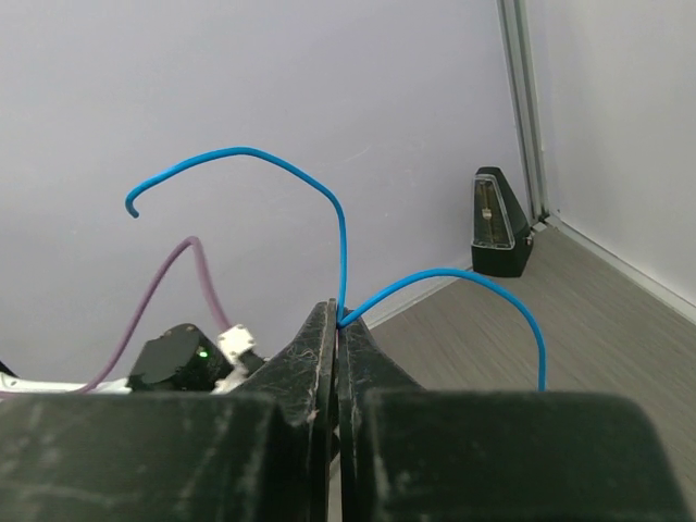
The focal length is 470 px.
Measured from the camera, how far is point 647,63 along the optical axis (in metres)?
0.578

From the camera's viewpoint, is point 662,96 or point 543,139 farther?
point 543,139

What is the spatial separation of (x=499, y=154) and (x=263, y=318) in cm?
54.6

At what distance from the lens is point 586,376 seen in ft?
2.246

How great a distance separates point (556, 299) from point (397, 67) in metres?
0.465

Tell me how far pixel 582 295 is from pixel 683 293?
141mm

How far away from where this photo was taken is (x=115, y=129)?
2.105ft

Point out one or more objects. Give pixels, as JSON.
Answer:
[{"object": "blue cable", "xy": [342, 228]}]

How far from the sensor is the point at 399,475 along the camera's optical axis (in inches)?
1.26

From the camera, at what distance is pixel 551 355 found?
729 millimetres

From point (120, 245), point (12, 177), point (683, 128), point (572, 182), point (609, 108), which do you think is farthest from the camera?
point (572, 182)

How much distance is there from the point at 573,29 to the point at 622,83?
0.346 ft

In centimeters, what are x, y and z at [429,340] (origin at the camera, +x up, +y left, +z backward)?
(-14.2, -14.4, -83.4)

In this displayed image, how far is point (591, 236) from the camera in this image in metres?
0.874

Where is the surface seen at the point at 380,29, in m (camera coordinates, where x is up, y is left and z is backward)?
(0.341, -0.048, -0.692)

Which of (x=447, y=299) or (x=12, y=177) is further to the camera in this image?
(x=447, y=299)

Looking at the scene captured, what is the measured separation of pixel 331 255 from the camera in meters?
0.877

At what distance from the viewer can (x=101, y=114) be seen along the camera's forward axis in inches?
24.63
